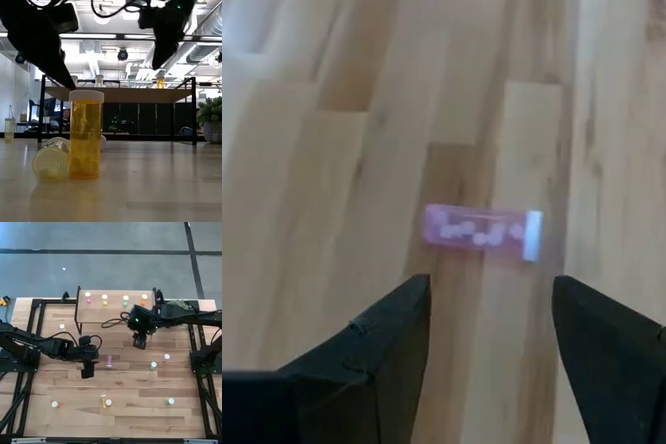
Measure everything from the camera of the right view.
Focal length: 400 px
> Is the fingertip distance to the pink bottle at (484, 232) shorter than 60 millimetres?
no
